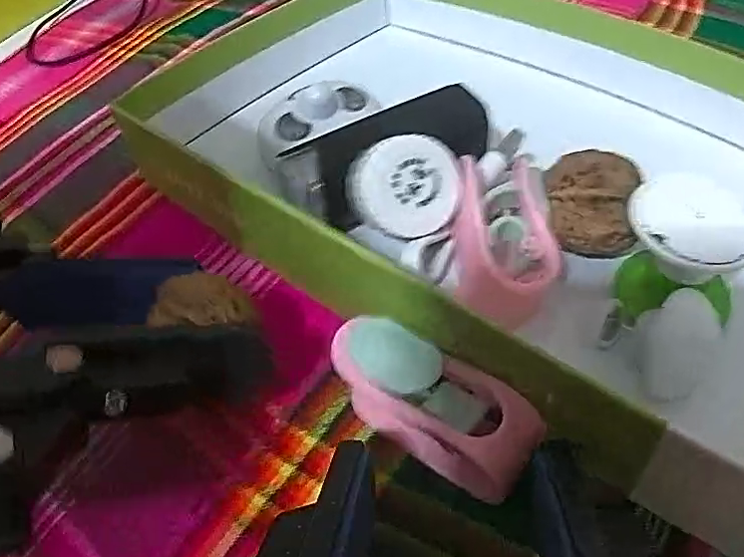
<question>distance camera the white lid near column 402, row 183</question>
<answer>0.154 m</answer>
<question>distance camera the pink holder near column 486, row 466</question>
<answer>0.118 m</answer>
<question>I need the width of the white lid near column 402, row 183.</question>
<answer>0.029 m</answer>
